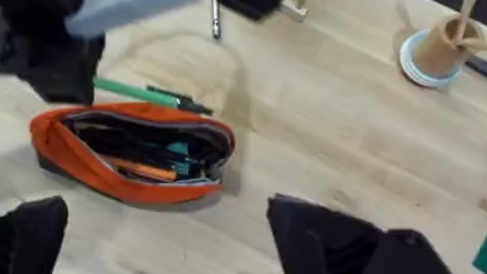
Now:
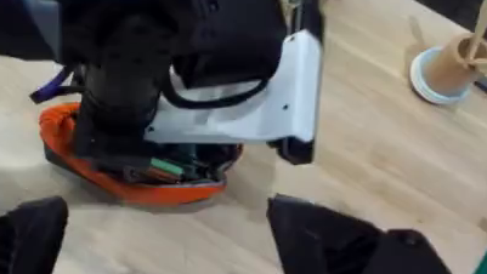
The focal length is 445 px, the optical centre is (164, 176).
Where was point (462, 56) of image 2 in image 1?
[449, 37]
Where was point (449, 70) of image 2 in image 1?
[439, 52]
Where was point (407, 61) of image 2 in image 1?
[396, 46]
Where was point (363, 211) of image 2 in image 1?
[361, 200]
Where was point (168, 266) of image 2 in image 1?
[168, 265]
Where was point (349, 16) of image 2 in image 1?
[334, 5]
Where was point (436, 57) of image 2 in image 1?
[425, 40]
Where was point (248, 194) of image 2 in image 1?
[245, 189]
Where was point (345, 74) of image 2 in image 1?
[335, 63]
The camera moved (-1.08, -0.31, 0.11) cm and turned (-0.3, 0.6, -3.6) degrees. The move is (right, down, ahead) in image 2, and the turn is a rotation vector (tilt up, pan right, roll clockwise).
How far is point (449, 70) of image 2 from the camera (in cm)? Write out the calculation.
Same point in image 1: (439, 52)
Lens distortion: small
Corrected for the turn = (439, 52) rotated by (0.3, -0.6, 3.6) degrees = (440, 68)
Parallax in x = 440 - 449 = -9 px, too small to triangulate
Depth ≈ 55.7 cm
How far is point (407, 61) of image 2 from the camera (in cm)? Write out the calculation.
Same point in image 1: (396, 46)
Lens distortion: small
Corrected for the turn = (396, 46) rotated by (0.3, -0.6, 3.6) degrees = (398, 59)
Parallax in x = 398 - 407 = -9 px, too small to triangulate
Depth ≈ 62.3 cm
